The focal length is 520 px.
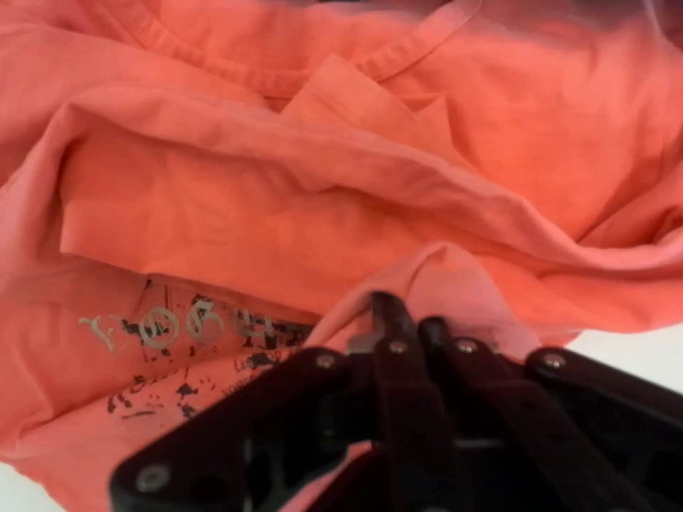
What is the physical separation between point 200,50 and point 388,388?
0.616 ft

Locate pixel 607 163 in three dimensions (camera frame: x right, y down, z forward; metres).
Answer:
(0.113, -0.039, 0.232)

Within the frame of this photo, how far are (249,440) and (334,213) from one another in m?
0.118

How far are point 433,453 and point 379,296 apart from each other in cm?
7.9

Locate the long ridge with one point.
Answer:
(244, 135)

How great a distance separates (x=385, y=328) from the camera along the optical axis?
14.2 centimetres

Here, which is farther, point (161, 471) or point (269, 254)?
point (269, 254)

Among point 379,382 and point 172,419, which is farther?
point 172,419

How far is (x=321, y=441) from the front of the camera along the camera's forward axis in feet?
0.405

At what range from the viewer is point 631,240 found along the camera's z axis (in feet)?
0.750

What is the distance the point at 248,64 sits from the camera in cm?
23.1

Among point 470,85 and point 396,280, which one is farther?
point 470,85

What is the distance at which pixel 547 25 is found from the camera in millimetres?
230

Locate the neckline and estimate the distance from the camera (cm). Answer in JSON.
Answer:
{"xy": [272, 82], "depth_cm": 22.7}

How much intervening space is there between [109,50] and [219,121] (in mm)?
74

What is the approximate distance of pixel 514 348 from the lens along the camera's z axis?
16.0 centimetres

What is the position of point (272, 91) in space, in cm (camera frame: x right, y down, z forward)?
(-3.1, -7.2, 22.8)

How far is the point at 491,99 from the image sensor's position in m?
0.230

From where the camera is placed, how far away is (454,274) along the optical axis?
160mm
